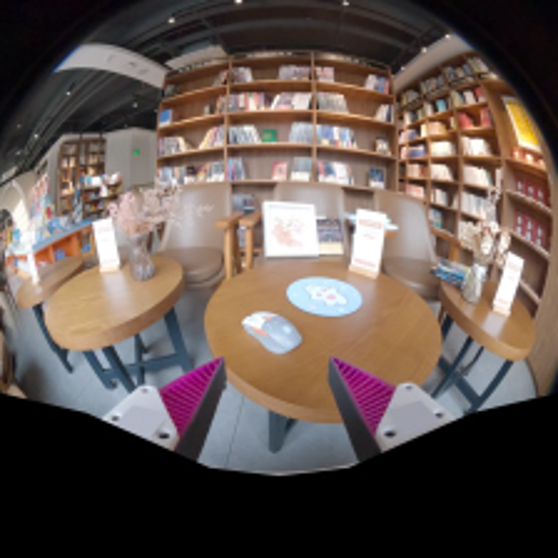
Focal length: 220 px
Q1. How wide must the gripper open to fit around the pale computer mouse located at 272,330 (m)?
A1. Just about 0.061m.

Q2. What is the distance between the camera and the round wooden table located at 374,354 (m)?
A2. The round wooden table located at 374,354 sits about 0.368m away.

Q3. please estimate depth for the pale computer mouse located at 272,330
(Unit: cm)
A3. The camera is 39.2cm from the pale computer mouse located at 272,330.

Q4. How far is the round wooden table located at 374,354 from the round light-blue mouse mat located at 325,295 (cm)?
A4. About 23.4cm apart.

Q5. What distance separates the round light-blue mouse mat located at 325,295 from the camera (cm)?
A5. That's 57.0cm.

